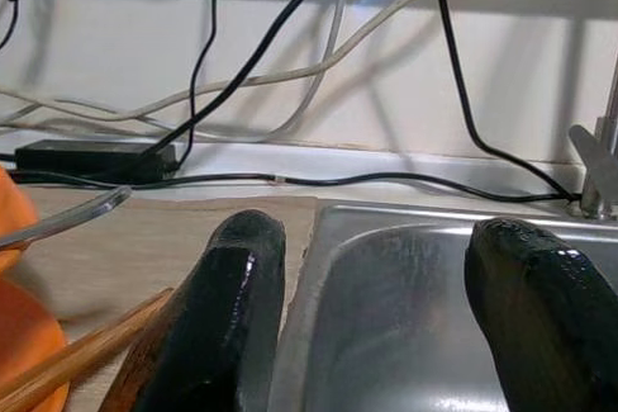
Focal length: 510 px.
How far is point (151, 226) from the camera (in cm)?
35.9
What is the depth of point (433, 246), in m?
0.41
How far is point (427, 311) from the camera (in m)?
0.41
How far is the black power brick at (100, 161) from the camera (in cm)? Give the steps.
Physical span ≈ 14.2 cm
Opposite edges: (15, 158), (176, 165)
Span in the image = √((176 − 15)² + (165 − 158)²) = 161 px
Depth = focal length × physical span ÷ span in the image = 510 × 14.2 ÷ 161 = 45.0 cm
